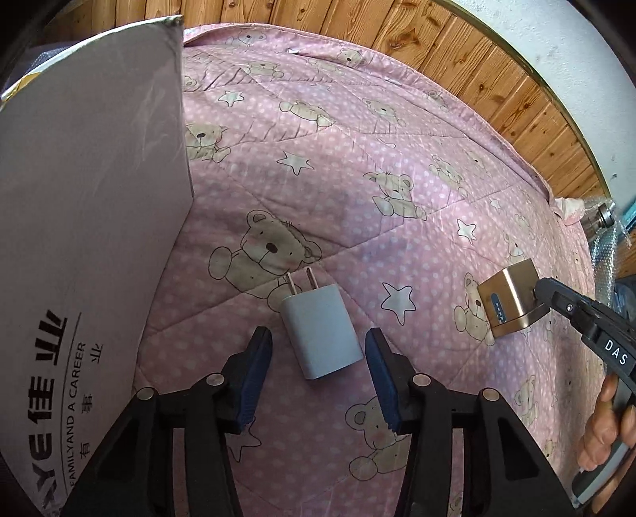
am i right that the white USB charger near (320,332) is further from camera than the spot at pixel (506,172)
nope
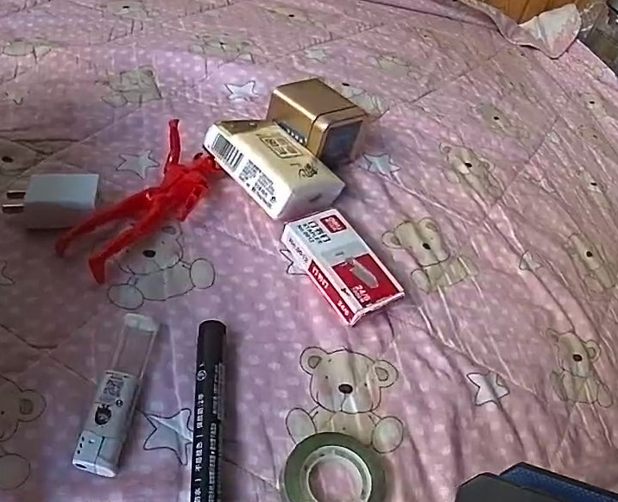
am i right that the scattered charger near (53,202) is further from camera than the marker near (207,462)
yep
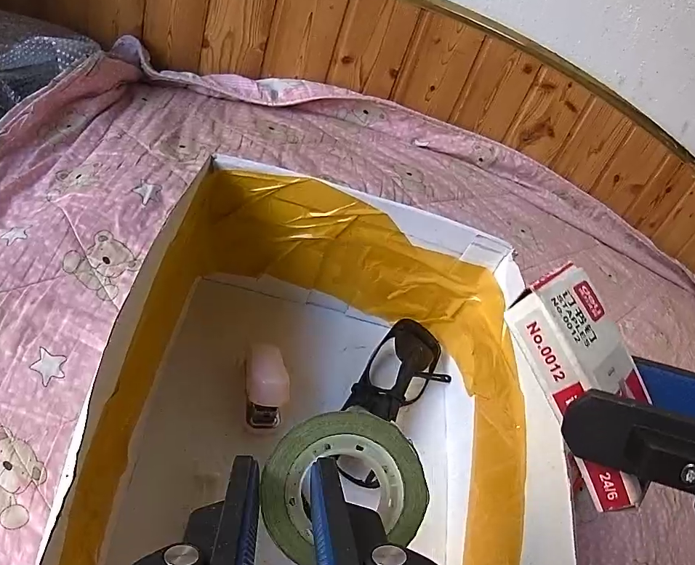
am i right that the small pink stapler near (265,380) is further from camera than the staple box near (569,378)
yep
